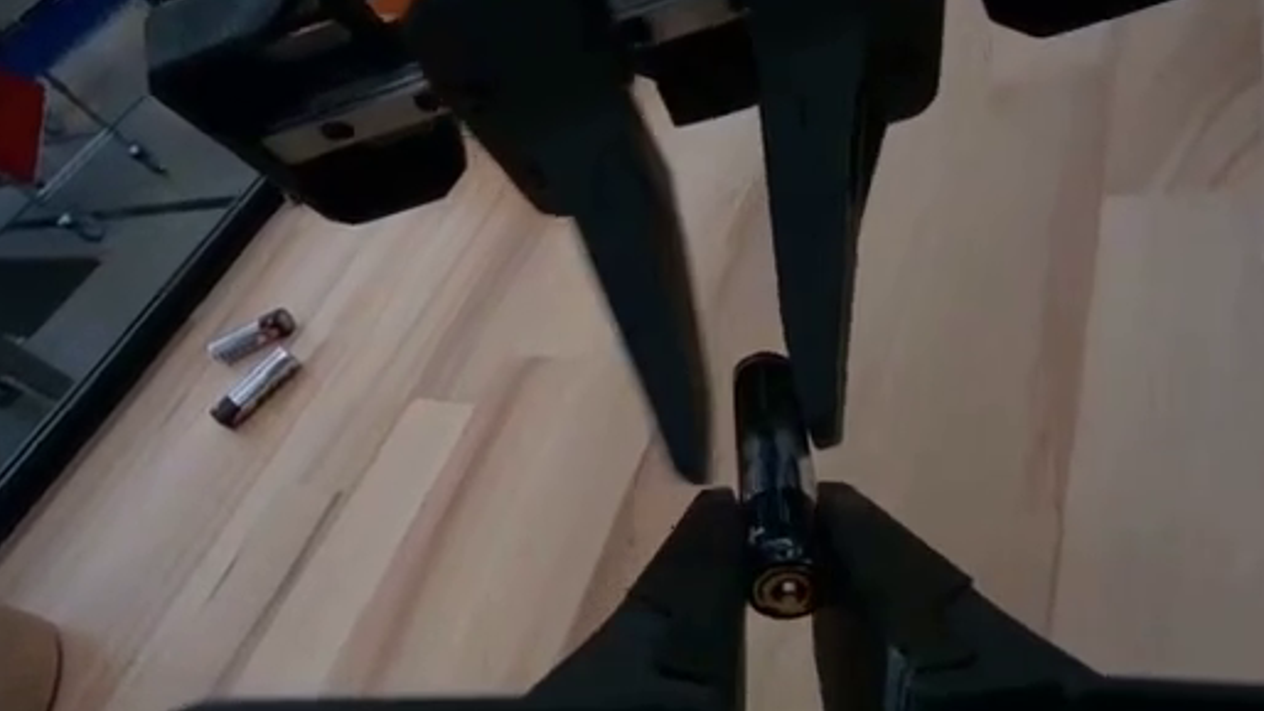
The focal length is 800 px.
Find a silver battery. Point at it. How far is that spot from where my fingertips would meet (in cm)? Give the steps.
Where the fingertips would meet: pixel (753, 528), depth ≈ 11.0 cm
Silver battery: pixel (276, 370), depth ≈ 41.4 cm
Ahead = object depth - fingertip depth = 41.4 - 11.0 = 30.4 cm
Right of the fingertips ≈ -22.0 cm
Down from the fingertips ≈ -2.9 cm
Distance = √(ahead² + right² + down²) = √(30.4² + (-22.0)² + (-2.9)²) = 37.6 cm
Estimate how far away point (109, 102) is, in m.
3.577
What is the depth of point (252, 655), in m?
0.306
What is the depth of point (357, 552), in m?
0.317
